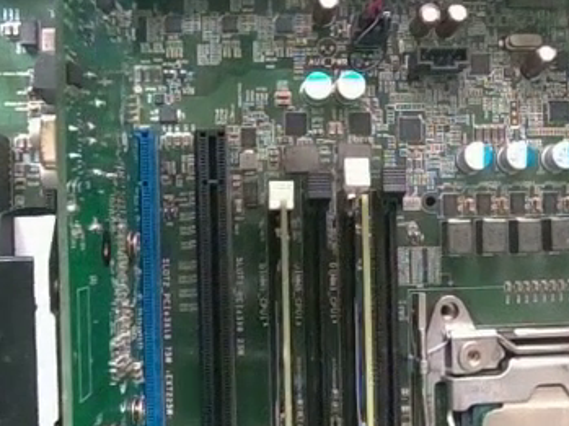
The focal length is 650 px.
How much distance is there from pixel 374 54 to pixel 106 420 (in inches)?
4.81

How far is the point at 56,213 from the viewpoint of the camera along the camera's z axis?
0.127m

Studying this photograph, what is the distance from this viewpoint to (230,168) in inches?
7.37

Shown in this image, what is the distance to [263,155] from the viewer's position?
0.617 feet

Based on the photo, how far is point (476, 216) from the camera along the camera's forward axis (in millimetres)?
187

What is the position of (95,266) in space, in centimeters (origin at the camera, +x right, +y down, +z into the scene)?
(-3.8, 1.1, 13.2)

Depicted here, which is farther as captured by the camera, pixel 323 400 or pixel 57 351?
pixel 323 400

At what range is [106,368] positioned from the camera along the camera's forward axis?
138 mm

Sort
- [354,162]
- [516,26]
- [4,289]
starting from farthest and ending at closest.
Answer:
[516,26], [354,162], [4,289]

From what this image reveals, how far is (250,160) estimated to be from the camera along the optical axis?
0.611 ft

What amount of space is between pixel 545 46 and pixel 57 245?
13.9cm

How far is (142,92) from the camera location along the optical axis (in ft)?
0.617

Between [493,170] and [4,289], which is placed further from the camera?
[493,170]

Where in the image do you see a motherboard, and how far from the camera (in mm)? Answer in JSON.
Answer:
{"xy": [460, 119], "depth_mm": 189}

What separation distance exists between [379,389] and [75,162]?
0.347 feet

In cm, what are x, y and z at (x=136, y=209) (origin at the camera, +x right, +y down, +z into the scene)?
(-3.8, -0.1, 17.1)

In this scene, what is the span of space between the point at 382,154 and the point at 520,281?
56 millimetres

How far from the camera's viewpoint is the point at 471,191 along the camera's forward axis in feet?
0.617
